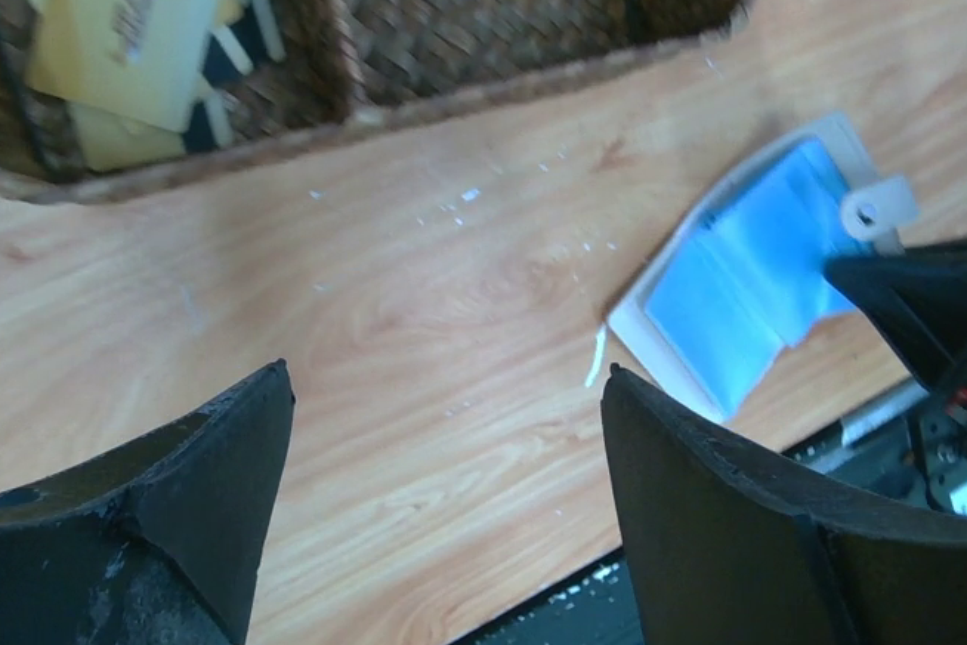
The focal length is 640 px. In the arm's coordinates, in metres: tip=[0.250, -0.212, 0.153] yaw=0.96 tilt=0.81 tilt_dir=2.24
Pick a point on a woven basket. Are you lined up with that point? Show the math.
Woven basket: at (439, 30)
Spot straight below the gripper: (354, 302)
Offset right in the picture ≈ 0.035 m
Offset up in the picture ≈ 0.119 m
Picture right, in the arm's axes = (cos(yaw), sin(yaw)) = (cos(0.96), sin(0.96)) = (0.574, 0.819)
Picture up, in the arm's axes = (-sin(yaw), cos(yaw)) = (-0.819, 0.574)
Move = offset right × picture right + offset up × picture up = 0.035 × (0.574, 0.819) + 0.119 × (-0.819, 0.574) = (-0.077, 0.097) m
New position = tip + move = (0.250, -0.212) + (-0.077, 0.097) = (0.173, -0.115) m
Length of the move = √((-0.077)² + 0.097²) = 0.124 m
Lined up (within 0.02 m)? 0.124 ≥ 0.02, so no
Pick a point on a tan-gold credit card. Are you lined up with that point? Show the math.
Tan-gold credit card: at (121, 39)
Spot straight below the gripper: (354, 302)
Offset right in the picture ≈ -0.089 m
Offset up in the picture ≈ 0.103 m
Picture right, in the arm's axes = (cos(yaw), sin(yaw)) = (cos(0.96), sin(0.96)) = (0.574, 0.819)
Picture up, in the arm's axes = (-sin(yaw), cos(yaw)) = (-0.819, 0.574)
Move = offset right × picture right + offset up × picture up = -0.089 × (0.574, 0.819) + 0.103 × (-0.819, 0.574) = (-0.135, -0.014) m
New position = tip + move = (0.250, -0.212) + (-0.135, -0.014) = (0.115, -0.226) m
Length of the move = √((-0.135)² + (-0.014)²) = 0.136 m
Lined up (within 0.02 m)? 0.136 ≥ 0.02, so no
